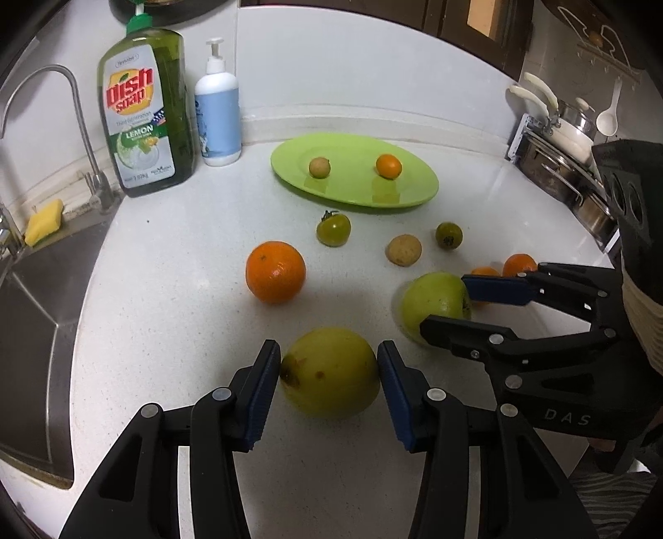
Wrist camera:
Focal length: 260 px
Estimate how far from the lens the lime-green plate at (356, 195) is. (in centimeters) 26.3
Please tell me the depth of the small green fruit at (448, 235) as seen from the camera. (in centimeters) 22.0
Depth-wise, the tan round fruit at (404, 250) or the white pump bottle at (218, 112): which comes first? tan round fruit
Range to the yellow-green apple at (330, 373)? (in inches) 3.9
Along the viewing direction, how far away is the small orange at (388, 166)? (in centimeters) 29.0
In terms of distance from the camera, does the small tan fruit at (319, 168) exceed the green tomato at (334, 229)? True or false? True.
